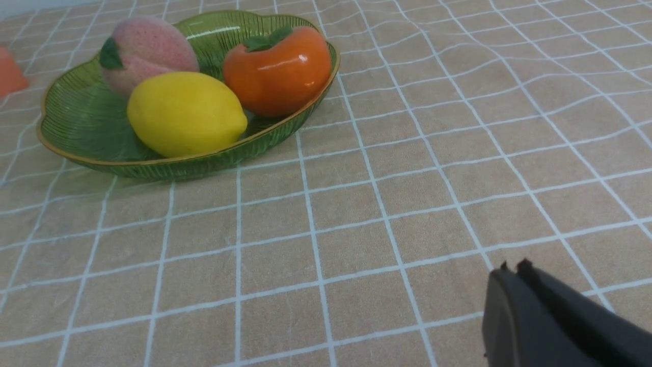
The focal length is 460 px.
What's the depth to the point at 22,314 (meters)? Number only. 0.276
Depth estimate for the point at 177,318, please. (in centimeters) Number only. 26.2
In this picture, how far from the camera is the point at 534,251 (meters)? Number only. 0.270
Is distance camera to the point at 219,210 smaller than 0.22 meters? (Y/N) N
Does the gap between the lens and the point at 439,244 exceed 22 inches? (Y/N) N
